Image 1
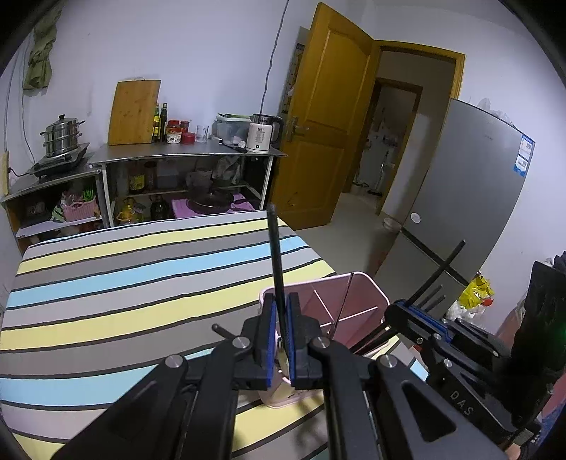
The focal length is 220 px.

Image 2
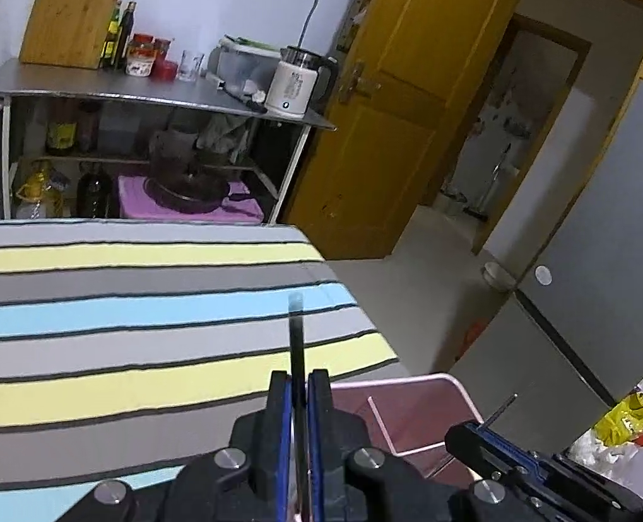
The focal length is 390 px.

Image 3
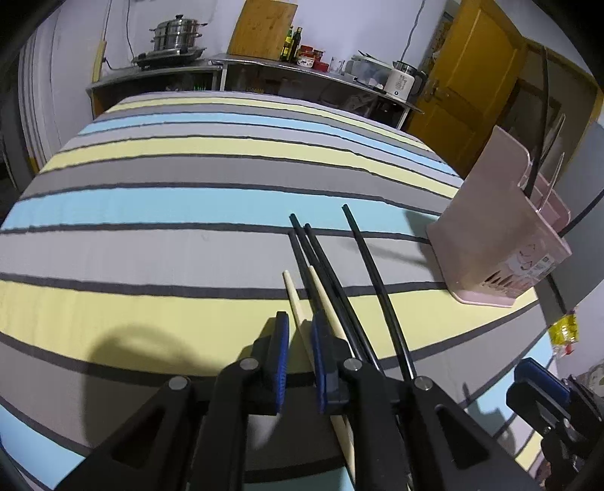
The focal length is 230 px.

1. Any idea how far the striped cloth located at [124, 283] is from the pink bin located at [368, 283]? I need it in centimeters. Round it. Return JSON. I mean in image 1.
{"answer_cm": 40}
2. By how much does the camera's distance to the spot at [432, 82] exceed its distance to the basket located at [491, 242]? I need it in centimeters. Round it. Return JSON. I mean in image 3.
{"answer_cm": 77}
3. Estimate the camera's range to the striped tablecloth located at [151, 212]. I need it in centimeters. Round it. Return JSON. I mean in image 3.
{"answer_cm": 15}
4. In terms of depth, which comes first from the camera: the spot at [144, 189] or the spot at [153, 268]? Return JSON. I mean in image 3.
{"answer": "spot at [153, 268]"}
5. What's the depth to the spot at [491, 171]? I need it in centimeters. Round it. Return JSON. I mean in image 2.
{"answer_cm": 368}
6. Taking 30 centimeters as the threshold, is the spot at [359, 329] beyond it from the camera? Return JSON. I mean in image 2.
{"answer": true}
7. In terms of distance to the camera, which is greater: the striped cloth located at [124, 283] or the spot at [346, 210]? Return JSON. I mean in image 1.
{"answer": "spot at [346, 210]"}
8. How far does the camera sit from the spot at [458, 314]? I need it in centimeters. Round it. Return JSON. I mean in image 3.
{"answer_cm": 16}
